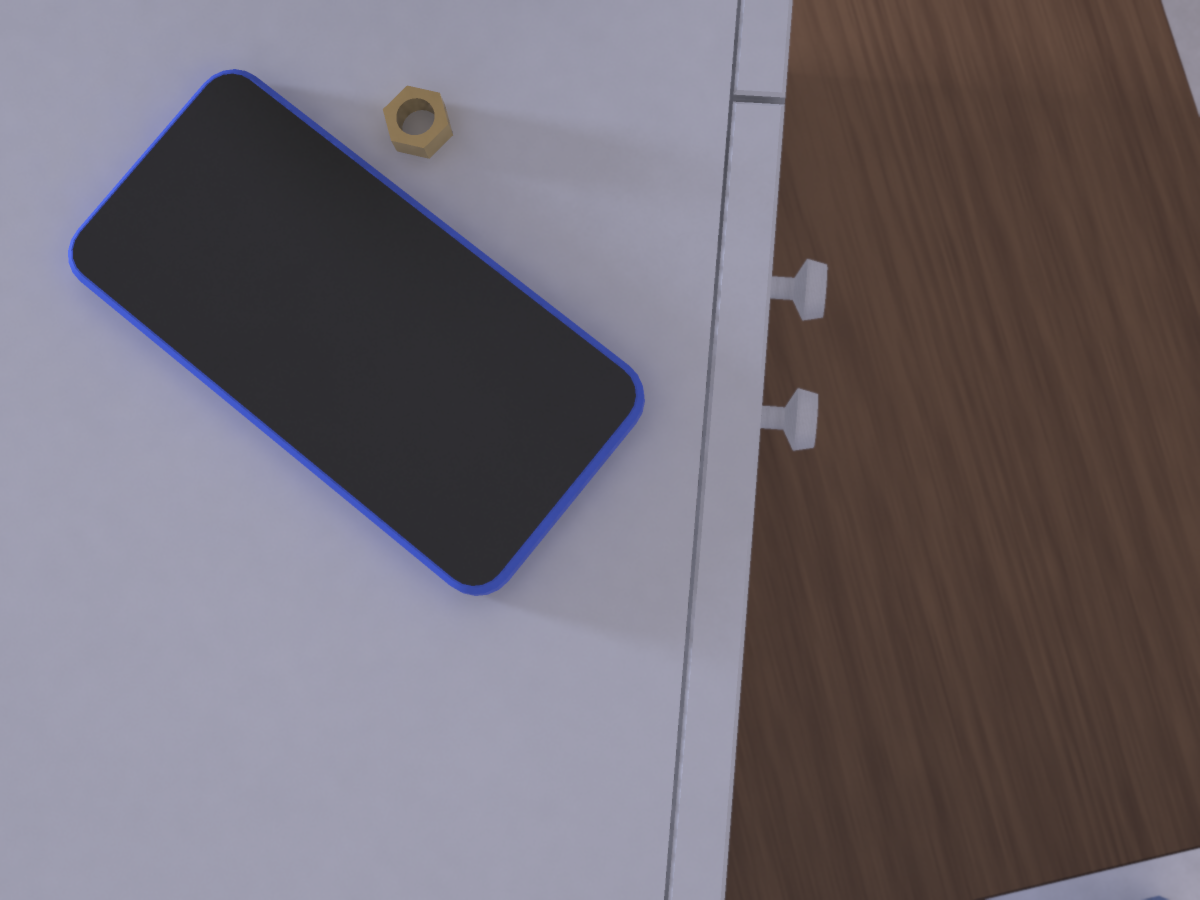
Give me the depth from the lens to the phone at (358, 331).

0.419 m

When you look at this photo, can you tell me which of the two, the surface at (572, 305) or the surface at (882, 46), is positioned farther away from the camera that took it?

the surface at (882, 46)

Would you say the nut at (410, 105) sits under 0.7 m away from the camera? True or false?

true

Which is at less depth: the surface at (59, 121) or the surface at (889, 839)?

the surface at (59, 121)

